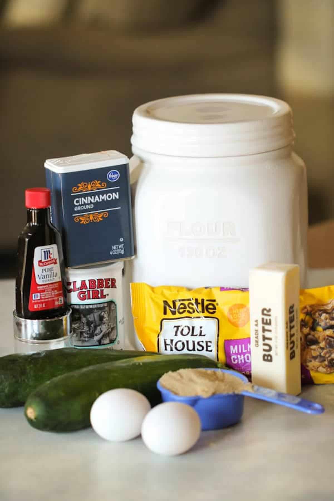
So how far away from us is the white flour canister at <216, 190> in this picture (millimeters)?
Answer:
Around 1201 millimeters.
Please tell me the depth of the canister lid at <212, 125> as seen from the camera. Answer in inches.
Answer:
It's about 47.3 inches away.
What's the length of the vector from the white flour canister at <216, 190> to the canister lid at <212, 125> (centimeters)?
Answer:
Straight line: 6.4 centimeters.
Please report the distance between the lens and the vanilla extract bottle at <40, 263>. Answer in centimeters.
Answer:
Approximately 118.8 centimeters.
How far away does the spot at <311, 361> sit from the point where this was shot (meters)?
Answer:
I'd estimate 1.186 meters.
